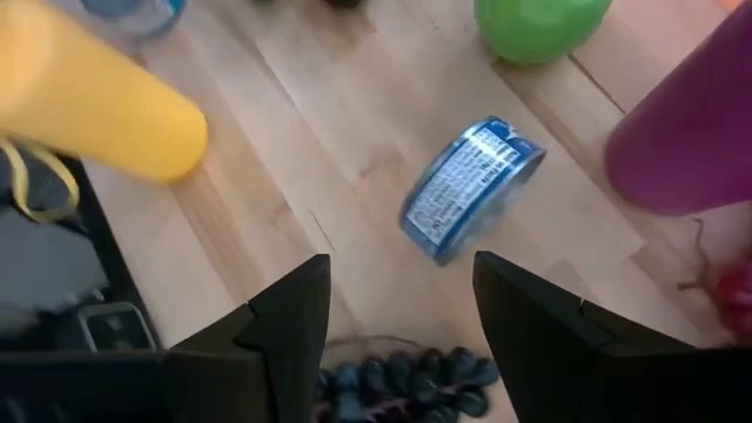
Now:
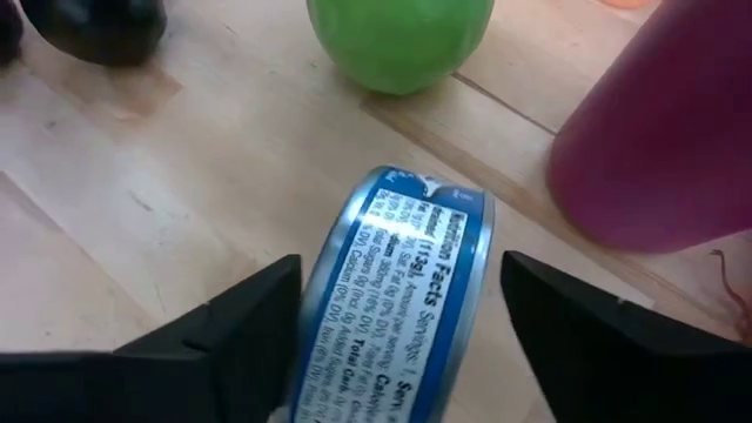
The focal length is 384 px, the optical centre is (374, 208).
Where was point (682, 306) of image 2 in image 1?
[666, 252]
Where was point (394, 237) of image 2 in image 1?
[480, 150]
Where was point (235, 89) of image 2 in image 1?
[410, 37]
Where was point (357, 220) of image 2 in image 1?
[468, 138]
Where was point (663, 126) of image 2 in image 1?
[659, 129]
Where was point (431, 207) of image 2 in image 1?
[505, 144]
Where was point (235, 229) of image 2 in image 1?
[392, 130]
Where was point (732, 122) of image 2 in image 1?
[682, 136]
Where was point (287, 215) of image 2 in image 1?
[424, 129]
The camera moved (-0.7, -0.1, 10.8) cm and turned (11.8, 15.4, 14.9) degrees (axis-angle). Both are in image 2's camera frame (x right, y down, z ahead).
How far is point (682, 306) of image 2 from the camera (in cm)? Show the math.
In image 1: (666, 252)
Lens distortion: small
Corrected for the turn = (666, 252) rotated by (-11.8, -15.4, -14.9) degrees = (544, 266)
Parallax in x = 544 - 682 = -138 px
Pixels from centre = 544 - 374 = 170 px
Depth = (focal length × move right - pixels from centre × move ahead) / parallax = (384 × (-0.7) - 170 × 10.8) / (-138) = (-268.8 - 1836) / (-138) = -2104.8 / (-138) = 15.3 cm
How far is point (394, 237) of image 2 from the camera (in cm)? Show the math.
In image 1: (480, 150)
Lens distortion: small
Corrected for the turn = (480, 150) rotated by (-11.8, -15.4, -14.9) degrees = (367, 219)
Parallax in x = 367 - 394 = -27 px
Pixels from centre = 367 - 374 = -7 px
Depth = (focal length × move right - pixels from centre × move ahead) / parallax = (384 × (-0.7) - (-7) × 10.8) / (-27) = (-268.8 - (-75.6)) / (-27) = -193.2 / (-27) = 7.2 cm
